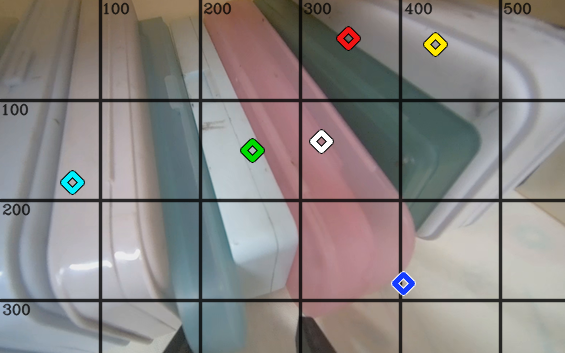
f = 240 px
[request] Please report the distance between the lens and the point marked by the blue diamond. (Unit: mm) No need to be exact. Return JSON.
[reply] {"answer_mm": 158}
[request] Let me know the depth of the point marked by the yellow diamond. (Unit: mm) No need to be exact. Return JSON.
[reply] {"answer_mm": 110}
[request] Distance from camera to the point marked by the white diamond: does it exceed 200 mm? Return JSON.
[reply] {"answer": false}
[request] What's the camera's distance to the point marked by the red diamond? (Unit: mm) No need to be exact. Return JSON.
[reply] {"answer_mm": 151}
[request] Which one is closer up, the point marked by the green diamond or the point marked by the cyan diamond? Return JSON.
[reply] {"answer": "point marked by the cyan diamond"}
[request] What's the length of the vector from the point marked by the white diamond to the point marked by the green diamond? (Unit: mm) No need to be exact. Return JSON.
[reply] {"answer_mm": 29}
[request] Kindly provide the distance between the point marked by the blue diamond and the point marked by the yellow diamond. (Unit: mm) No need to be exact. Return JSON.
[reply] {"answer_mm": 121}
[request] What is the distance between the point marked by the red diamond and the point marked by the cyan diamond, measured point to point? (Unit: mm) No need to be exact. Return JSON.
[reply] {"answer_mm": 153}
